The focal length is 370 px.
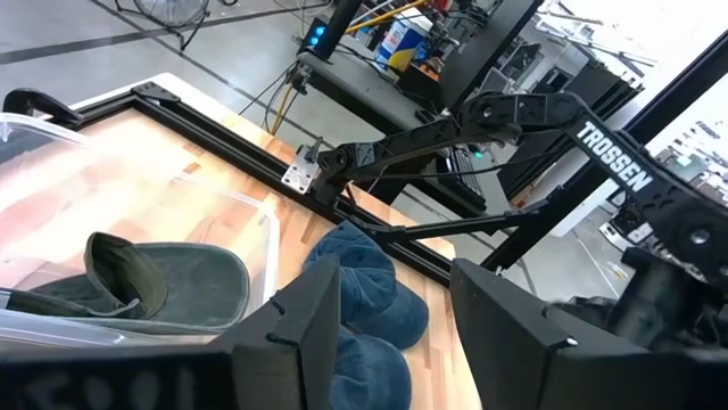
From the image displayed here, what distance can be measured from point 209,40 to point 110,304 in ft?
10.12

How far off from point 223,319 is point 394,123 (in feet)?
2.34

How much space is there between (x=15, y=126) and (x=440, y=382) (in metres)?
0.60

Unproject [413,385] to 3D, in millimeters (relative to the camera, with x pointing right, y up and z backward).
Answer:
(66, -253, -525)

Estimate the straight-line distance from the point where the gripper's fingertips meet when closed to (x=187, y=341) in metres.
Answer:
0.24

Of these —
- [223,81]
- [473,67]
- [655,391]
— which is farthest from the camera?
[223,81]

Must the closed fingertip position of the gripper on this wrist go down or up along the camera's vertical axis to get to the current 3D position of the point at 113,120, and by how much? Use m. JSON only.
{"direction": "up", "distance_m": 0.158}

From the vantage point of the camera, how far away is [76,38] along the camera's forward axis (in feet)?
6.61

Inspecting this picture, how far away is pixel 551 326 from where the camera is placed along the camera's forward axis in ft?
0.22

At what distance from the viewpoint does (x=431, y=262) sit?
77.7cm

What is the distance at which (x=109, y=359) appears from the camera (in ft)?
0.12

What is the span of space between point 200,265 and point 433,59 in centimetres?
104.2

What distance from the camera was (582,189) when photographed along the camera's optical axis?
0.63 metres

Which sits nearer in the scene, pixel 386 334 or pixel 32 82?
pixel 386 334

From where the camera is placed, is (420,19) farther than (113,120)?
Yes

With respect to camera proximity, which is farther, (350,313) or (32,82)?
(32,82)

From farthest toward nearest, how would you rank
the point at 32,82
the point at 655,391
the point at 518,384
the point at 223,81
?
the point at 223,81 → the point at 32,82 → the point at 518,384 → the point at 655,391

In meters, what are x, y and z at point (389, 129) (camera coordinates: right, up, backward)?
(0.057, 0.202, -0.945)

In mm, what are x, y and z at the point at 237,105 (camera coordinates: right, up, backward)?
(-862, 681, -2430)

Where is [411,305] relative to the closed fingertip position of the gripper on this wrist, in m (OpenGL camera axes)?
(0.060, -0.135, -0.475)

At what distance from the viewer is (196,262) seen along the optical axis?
357 millimetres

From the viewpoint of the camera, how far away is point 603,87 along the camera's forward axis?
3.28 meters

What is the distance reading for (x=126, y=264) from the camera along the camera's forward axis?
35.7 centimetres

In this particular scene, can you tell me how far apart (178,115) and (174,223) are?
275 mm

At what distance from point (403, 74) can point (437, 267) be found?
0.67 metres

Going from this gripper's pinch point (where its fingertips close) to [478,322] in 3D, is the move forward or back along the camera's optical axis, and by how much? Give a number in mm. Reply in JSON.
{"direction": "back", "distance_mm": 24}

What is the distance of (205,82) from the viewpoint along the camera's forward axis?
241.8 cm
